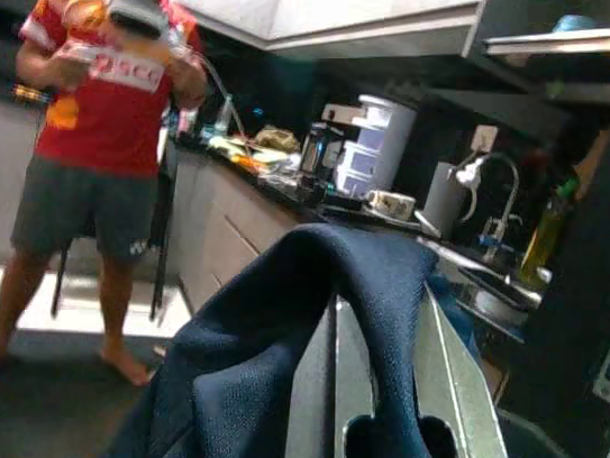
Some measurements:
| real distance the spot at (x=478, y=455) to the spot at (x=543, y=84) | 47.5 inches |
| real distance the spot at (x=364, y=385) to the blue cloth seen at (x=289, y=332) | 1.6 inches |
